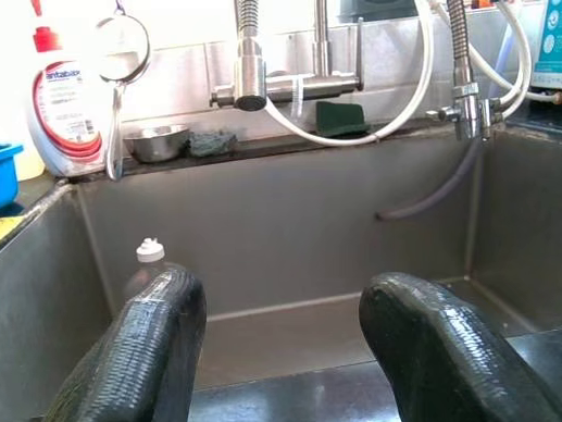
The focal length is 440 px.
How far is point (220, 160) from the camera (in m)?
0.52
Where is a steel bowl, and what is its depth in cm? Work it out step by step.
Pixel: (160, 144)
Edge pixels: (128, 149), (187, 139)
Apparent size = √((187 − 128)² + (149 − 139)²) = 60 px
Physical size ≈ 7.0 cm
Distance = focal length × physical size ÷ apparent size = 440 × 7.0 ÷ 60 = 51.3 cm
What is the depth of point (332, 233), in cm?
57.9
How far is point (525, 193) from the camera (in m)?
0.49
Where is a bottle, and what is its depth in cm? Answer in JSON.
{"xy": [150, 252], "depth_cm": 45.5}
